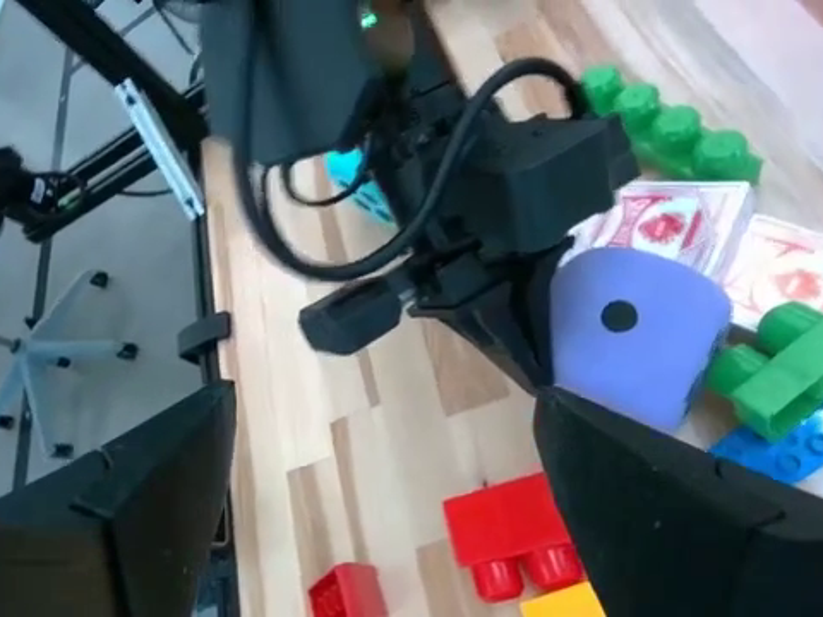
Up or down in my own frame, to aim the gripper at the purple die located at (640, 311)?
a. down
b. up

a.

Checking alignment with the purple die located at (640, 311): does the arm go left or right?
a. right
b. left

a.

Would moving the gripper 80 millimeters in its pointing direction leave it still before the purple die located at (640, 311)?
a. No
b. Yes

b.

